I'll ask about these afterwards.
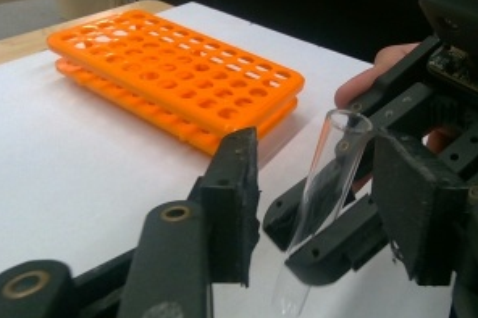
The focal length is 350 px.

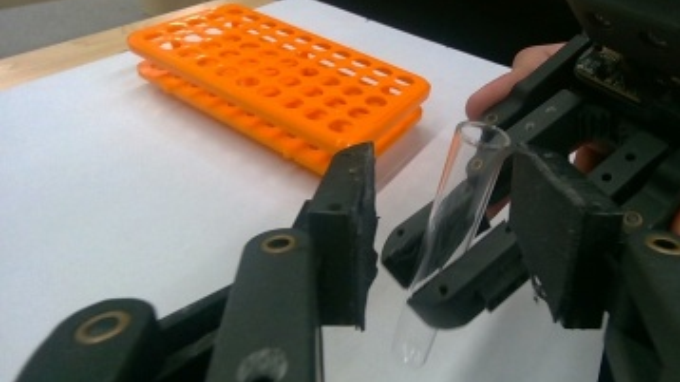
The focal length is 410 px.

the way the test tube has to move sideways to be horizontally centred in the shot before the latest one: left.
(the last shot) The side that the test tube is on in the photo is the right.
